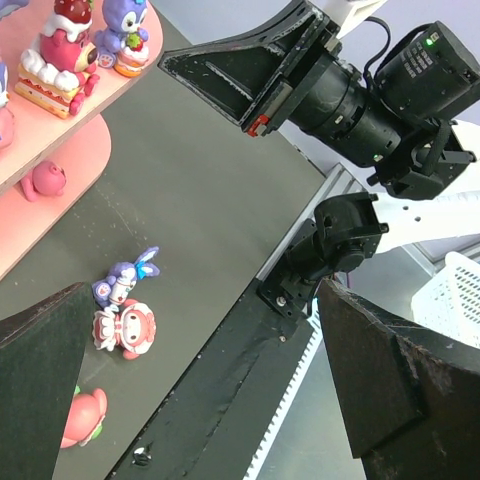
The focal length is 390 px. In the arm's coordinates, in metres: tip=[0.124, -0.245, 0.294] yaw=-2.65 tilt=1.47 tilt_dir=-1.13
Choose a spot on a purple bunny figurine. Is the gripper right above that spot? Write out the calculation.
Purple bunny figurine: pixel (123, 15)
Going straight down, the gripper lands at: (62, 410)
Offset right in the image ≈ -0.048 m (measured parallel to the ground, though from here the point appears right of the landing spot)
Offset up in the image ≈ 0.224 m
Image right, in the arm's axes = (cos(yaw), sin(yaw)) = (cos(-2.65), sin(-2.65)) = (-0.882, -0.472)
Image up, in the arm's axes = (-sin(yaw), cos(yaw)) = (0.472, -0.882)
Move = offset right * image right + offset up * image up = -0.048 * (-0.882, -0.472) + 0.224 * (0.472, -0.882) = (0.148, -0.175) m
Goal = tip + move = (0.124, -0.245) + (0.148, -0.175) = (0.272, -0.420) m
Distance to move = sqrt(0.148^2 + (-0.175)^2) = 0.229 m
Lined up (within 0.02 m)? 0.229 >= 0.02, so no
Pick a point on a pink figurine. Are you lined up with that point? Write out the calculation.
Pink figurine: pixel (46, 179)
Going straight down, the gripper lands at: (62, 410)
Offset right in the image ≈ -0.067 m
Offset up in the image ≈ 0.203 m
Image right, in the arm's axes = (cos(yaw), sin(yaw)) = (cos(-2.65), sin(-2.65)) = (-0.882, -0.472)
Image up, in the arm's axes = (-sin(yaw), cos(yaw)) = (0.472, -0.882)
Move = offset right * image right + offset up * image up = -0.067 * (-0.882, -0.472) + 0.203 * (0.472, -0.882) = (0.155, -0.147) m
Goal = tip + move = (0.124, -0.245) + (0.155, -0.147) = (0.279, -0.392) m
Distance to move = sqrt(0.155^2 + (-0.147)^2) = 0.214 m
Lined up (within 0.02 m)? 0.214 >= 0.02, so no
